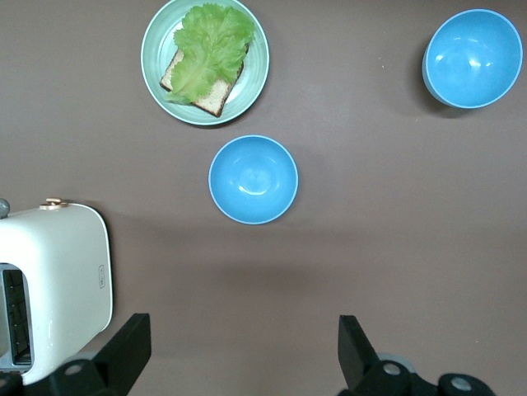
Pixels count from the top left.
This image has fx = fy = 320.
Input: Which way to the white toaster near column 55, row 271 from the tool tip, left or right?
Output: Left.
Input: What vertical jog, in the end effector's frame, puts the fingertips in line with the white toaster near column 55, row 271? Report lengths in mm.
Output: 52 mm down.
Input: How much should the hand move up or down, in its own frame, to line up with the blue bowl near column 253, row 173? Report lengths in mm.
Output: 76 mm up.
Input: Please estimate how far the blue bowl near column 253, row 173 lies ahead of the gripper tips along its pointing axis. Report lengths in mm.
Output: 365 mm.
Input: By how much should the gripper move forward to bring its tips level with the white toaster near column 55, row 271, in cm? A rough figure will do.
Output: 25 cm.
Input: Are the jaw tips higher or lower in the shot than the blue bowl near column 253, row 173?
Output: Lower.
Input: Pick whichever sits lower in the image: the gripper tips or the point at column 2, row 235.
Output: The gripper tips.
